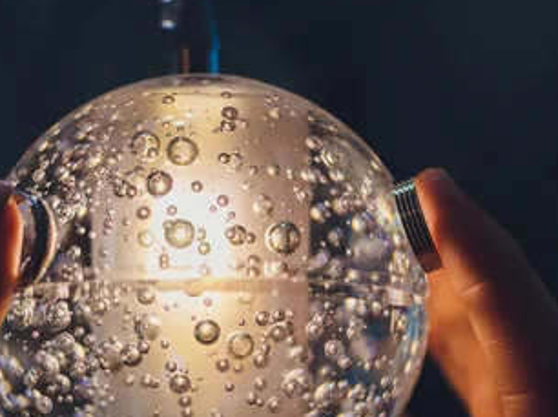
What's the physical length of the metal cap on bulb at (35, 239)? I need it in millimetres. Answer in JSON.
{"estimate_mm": 19}
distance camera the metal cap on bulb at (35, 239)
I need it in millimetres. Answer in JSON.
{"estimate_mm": 346}
